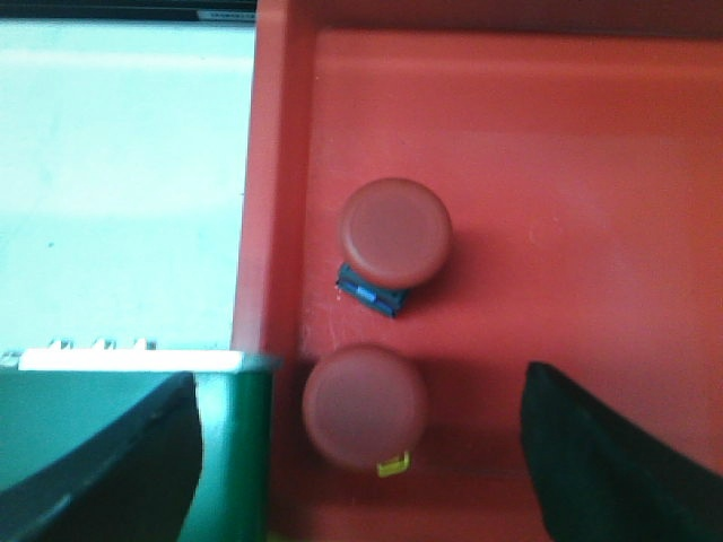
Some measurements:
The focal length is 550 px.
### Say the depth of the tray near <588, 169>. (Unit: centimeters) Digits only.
26.7

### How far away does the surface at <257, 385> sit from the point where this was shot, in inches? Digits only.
7.1

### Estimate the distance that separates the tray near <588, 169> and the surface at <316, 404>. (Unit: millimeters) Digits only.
179

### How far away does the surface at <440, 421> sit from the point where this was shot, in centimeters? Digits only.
23.8

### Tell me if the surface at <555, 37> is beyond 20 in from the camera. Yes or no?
no

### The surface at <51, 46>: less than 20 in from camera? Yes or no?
yes

